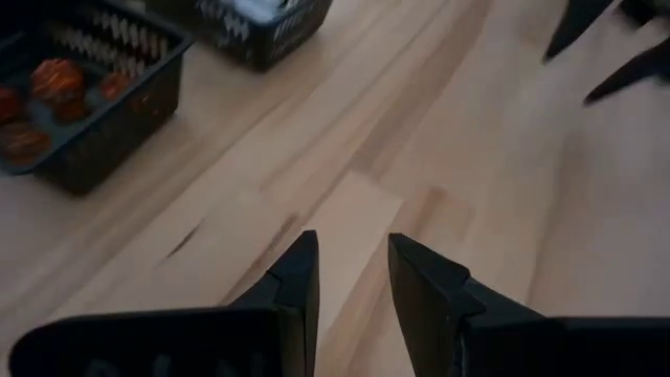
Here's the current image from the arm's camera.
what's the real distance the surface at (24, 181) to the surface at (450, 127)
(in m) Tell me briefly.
Roughly 0.274 m.

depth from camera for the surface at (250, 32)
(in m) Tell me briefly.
Maybe 0.226 m.

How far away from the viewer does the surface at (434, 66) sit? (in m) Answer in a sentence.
I'd estimate 0.306 m.

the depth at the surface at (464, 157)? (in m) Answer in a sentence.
I'd estimate 0.253 m.

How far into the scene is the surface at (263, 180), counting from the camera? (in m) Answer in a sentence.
The surface at (263, 180) sits about 0.208 m away.

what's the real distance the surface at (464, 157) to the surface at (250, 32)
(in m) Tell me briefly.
0.175 m or so.

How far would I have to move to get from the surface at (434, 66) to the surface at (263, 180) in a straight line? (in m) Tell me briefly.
approx 0.198 m

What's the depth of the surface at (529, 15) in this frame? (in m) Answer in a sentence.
I'd say 0.399 m.

